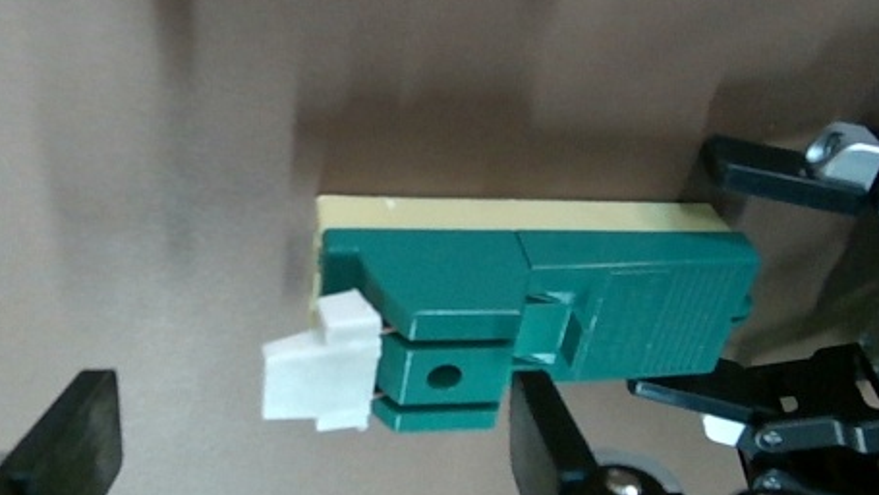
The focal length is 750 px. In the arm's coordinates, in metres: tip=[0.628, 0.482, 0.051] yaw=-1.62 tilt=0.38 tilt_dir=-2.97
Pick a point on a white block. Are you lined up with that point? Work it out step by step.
White block: at (323, 368)
Spot straight below the gripper: (313, 383)
Offset right in the image ≈ 0.003 m
Offset up in the image ≈ 0.004 m
Image right, in the arm's axes = (cos(yaw), sin(yaw)) = (cos(-1.62), sin(-1.62)) = (-0.049, -0.999)
Image up, in the arm's axes = (-sin(yaw), cos(yaw)) = (0.999, -0.049)
Move = offset right · image right + offset up · image up = 0.003 · (-0.049, -0.999) + 0.004 · (0.999, -0.049) = (0.004, -0.003) m
Goal = tip + move = (0.628, 0.482) + (0.004, -0.003) = (0.632, 0.479) m
Distance to move = √(0.004² + (-0.003)²) = 0.005 m
Lined up (within 0.02 m)? 0.005 < 0.02, so yes
